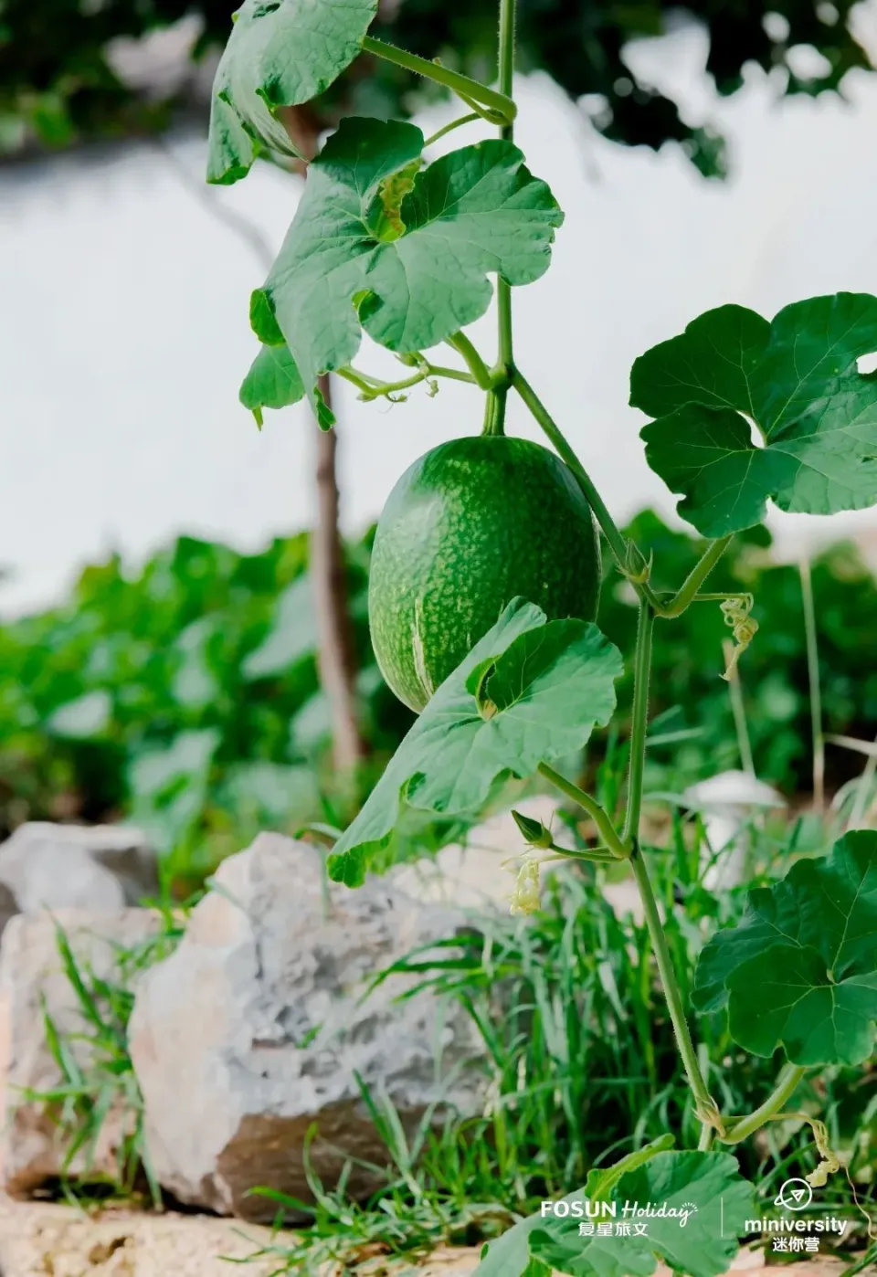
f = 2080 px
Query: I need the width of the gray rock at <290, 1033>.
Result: The gray rock at <290, 1033>: about 32.7 cm.
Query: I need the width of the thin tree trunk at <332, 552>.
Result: The thin tree trunk at <332, 552>: about 5.1 cm.
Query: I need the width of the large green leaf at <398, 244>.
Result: The large green leaf at <398, 244>: about 19.0 cm.
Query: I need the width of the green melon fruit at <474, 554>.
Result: The green melon fruit at <474, 554>: about 15.3 cm.
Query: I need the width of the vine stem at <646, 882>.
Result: The vine stem at <646, 882>: about 1.0 cm.
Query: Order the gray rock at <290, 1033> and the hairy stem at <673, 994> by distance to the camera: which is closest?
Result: The hairy stem is nearer the lens.
